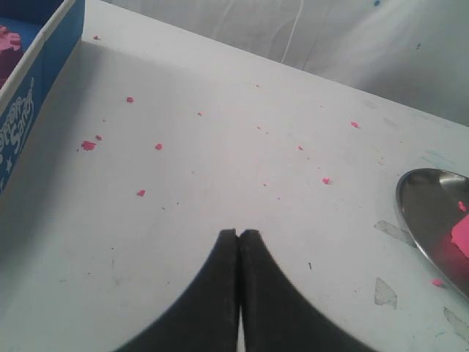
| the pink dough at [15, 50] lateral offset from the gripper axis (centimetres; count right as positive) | -23.7 |
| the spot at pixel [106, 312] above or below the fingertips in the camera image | below |
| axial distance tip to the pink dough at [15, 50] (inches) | 12.1 |
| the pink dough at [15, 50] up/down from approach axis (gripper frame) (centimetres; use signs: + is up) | 4.4 |
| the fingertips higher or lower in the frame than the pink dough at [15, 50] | lower |
